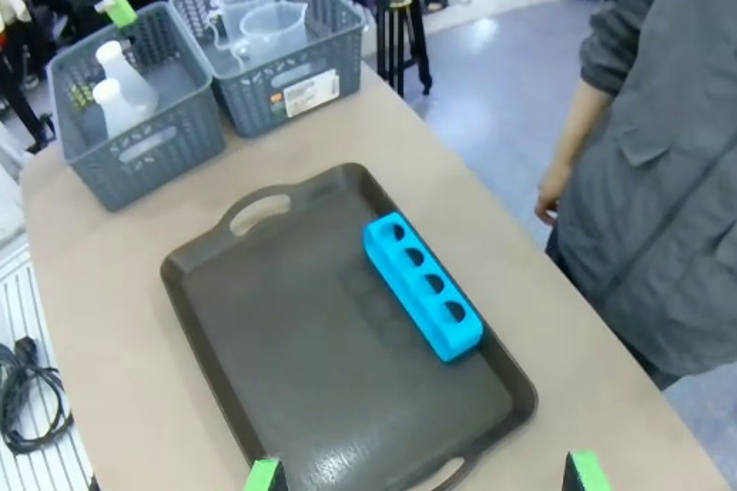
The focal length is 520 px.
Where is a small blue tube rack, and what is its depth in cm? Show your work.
Position in the image: (421, 284)
Edge pixels: (375, 221), (469, 350)
Size in the image = sqrt((469 - 375)^2 + (350 - 221)^2) = 160 px
True size ≈ 17.4 cm
Distance from the camera = focal length * true size / size in the image = 520 * 17.4 / 160 = 56.5 cm
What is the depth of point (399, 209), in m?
0.644
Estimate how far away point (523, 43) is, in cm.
220.0
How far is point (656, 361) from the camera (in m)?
0.668
